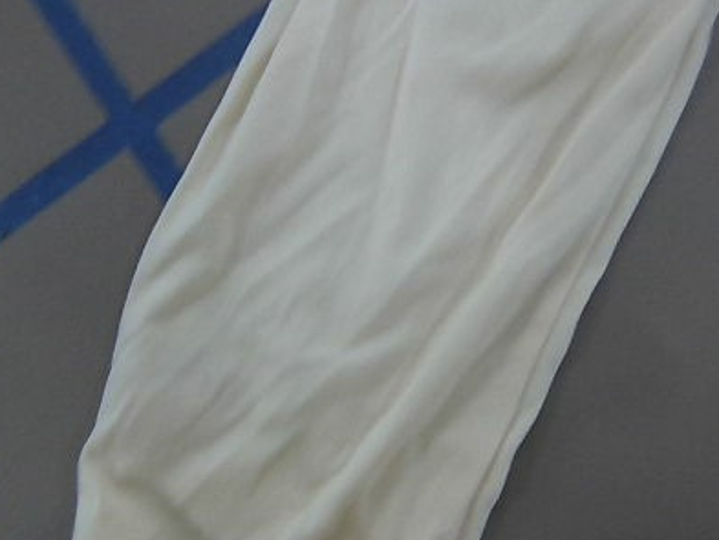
What's the distance from my viewpoint to the surface at (189, 237)?
24.6 centimeters
I'd like the distance from the camera to the surface at (138, 425).
23.9 centimeters
the depth at the surface at (427, 151)?
23.7 centimeters
The surface at (410, 26): more than 14 centimeters from the lens or not?
Yes
Find out if the surface at (483, 502) is farther than 15 centimeters from the camera
Yes
